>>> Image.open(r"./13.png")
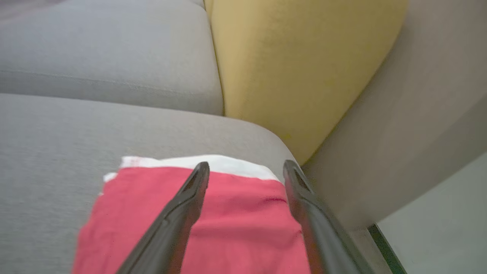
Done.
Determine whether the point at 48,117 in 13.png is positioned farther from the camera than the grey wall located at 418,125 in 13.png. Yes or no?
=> no
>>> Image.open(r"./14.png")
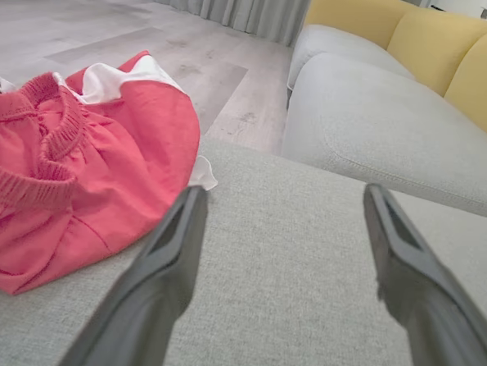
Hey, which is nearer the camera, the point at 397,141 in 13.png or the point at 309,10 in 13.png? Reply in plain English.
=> Weighing the point at 397,141 in 13.png against the point at 309,10 in 13.png for camera distance, the nearer is the point at 309,10 in 13.png.
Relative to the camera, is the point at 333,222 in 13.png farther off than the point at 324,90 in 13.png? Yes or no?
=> no
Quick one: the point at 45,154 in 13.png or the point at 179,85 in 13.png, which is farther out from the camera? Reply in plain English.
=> Depth comparison of the point at 179,85 in 13.png and the point at 45,154 in 13.png: the farther is the point at 179,85 in 13.png.
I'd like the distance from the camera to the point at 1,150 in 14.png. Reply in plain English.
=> From where the picture was taken, the point at 1,150 in 14.png is about 25.3 centimeters away.
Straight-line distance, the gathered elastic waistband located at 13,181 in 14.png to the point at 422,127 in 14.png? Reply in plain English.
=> distance from the gathered elastic waistband located at 13,181 in 14.png to the point at 422,127 in 14.png is roughly 83.2 centimeters
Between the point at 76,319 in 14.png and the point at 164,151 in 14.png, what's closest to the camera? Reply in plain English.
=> Of the point at 164,151 in 14.png and the point at 76,319 in 14.png, the one nearer the lens is the point at 76,319 in 14.png.
